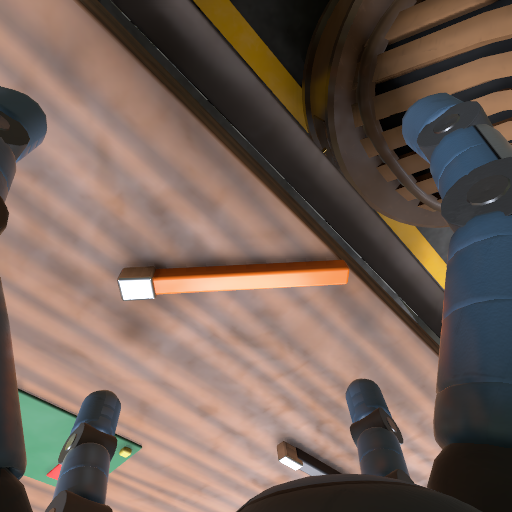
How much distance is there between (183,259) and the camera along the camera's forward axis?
0.674 ft

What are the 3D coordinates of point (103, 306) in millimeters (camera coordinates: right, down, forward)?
(-96, 32, 217)

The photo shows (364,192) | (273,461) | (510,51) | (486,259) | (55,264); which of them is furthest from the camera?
(364,192)

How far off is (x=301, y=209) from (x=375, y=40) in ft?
1.675

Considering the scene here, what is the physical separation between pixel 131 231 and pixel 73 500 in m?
0.125

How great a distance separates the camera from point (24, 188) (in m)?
0.178

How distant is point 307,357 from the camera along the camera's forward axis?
0.252 metres

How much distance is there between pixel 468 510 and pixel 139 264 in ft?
0.640

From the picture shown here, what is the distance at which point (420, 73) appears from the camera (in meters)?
0.564

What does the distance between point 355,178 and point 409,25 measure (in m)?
0.276

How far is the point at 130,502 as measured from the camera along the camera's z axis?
32.6cm

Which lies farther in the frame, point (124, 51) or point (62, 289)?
point (62, 289)

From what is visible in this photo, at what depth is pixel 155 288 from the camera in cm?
20.0

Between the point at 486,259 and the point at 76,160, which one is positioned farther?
the point at 76,160

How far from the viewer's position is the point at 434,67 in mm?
545

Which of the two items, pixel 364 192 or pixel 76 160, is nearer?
pixel 76 160

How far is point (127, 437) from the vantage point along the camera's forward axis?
0.280m

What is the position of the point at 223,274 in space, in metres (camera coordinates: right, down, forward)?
(-0.019, 0.011, 0.200)

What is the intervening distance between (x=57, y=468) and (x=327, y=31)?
2.842 feet

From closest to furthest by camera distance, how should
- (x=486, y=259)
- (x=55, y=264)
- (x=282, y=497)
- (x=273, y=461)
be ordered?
(x=282, y=497)
(x=486, y=259)
(x=55, y=264)
(x=273, y=461)

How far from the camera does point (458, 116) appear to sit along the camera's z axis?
106 mm

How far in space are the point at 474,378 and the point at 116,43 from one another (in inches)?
6.97

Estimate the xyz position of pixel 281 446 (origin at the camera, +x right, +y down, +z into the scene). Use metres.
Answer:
(0.022, 0.163, 0.294)
